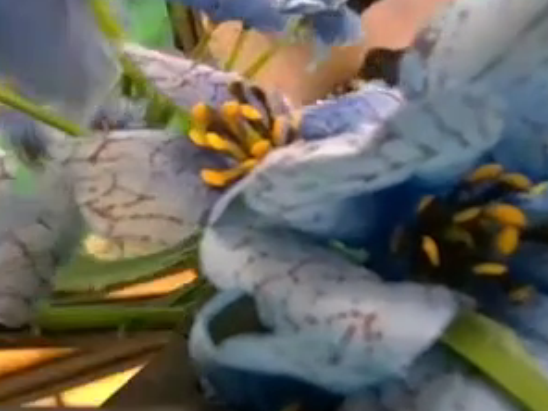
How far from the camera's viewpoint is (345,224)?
7.9cm

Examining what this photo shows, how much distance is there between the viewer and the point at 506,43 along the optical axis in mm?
72

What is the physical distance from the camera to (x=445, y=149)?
7.5 centimetres

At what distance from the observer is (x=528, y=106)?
0.075 m

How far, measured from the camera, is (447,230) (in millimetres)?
80

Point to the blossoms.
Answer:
(295, 339)
